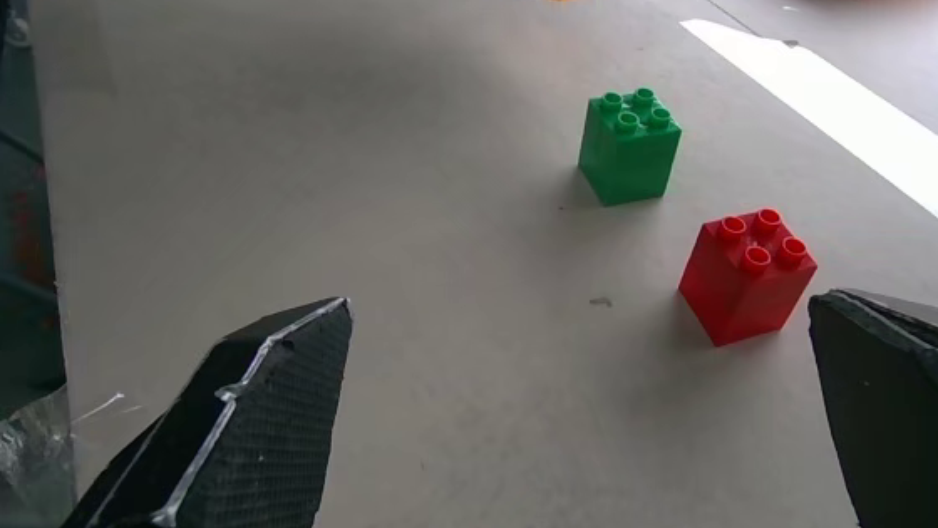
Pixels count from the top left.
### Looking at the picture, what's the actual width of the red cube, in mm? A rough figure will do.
47

